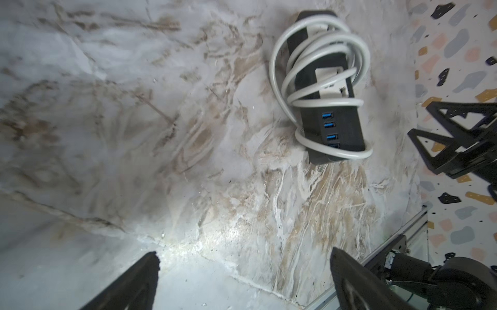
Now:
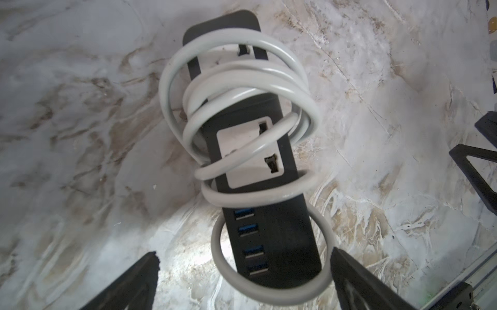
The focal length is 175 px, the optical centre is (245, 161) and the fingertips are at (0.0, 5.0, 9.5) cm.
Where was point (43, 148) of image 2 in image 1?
[199, 58]
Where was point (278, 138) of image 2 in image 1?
[346, 77]
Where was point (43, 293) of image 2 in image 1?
[187, 158]
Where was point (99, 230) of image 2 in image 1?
[221, 125]
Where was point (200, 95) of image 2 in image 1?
[316, 44]
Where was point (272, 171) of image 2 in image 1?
[342, 95]
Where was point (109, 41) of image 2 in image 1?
[239, 5]
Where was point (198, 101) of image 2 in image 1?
[314, 48]
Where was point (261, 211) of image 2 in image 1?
[337, 115]
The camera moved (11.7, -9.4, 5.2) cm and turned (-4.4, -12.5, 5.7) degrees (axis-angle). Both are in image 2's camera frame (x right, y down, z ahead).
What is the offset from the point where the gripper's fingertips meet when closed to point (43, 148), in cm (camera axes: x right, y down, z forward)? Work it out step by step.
Same point in image 1: (199, 58)
Lens distortion: small
Without the rotation = (199, 58) rotated by (4.4, 12.5, -5.7) degrees = (226, 47)
Parallax in x = 226 - 43 = 183 px
Pixels from centre = 226 - 245 = -19 px
Depth = (focal length · move right - pixels from centre · move ahead) / parallax = (175 · 11.7 - (-19) · 5.2) / 183 = (2047.5 - (-98.8)) / 183 = 2146.3 / 183 = 11.7 cm
Right of the camera = (x - centre x) · depth / focal length = (43 - 245) · 11.7 / 175 = -13.5 cm
Down from the camera = (y - centre y) · depth / focal length = (148 - 161) · 11.7 / 175 = -0.9 cm
Offset = (right, down, depth) - fingertips = (-13.5, -0.9, 11.7) - (0.0, 5.0, 9.5) = (-13.5, -5.9, 2.2) cm
Is that point where the fingertips would close? no
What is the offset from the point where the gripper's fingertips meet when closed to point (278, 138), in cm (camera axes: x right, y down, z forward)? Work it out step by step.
Same point in image 1: (346, 77)
Lens distortion: small
Without the rotation = (346, 77) rotated by (4.4, 12.5, -5.7) degrees = (400, 29)
Parallax in x = 400 - 278 = 122 px
Pixels from centre = 400 - 245 = 155 px
Depth = (focal length · move right - pixels from centre · move ahead) / parallax = (175 · 11.7 - 155 · 5.2) / 122 = (2047.5 - 806) / 122 = 1241.5 / 122 = 10.2 cm
Right of the camera = (x - centre x) · depth / focal length = (278 - 245) · 10.2 / 175 = 1.9 cm
Down from the camera = (y - centre y) · depth / focal length = (138 - 161) · 10.2 / 175 = -1.3 cm
Offset = (right, down, depth) - fingertips = (1.9, -1.3, 10.2) - (0.0, 5.0, 9.5) = (1.9, -6.3, 0.7) cm
Is that point where the fingertips would close? no
